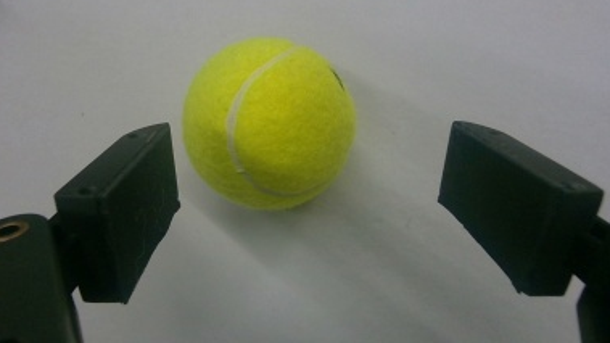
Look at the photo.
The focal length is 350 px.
Operator: Before I do anything, I need to know how wide the yellow-green tennis ball is. (in centimetres)
Robot: 6.0
Operator: Distance of the yellow-green tennis ball from the lens, in centimetres?
Robot: 10.6
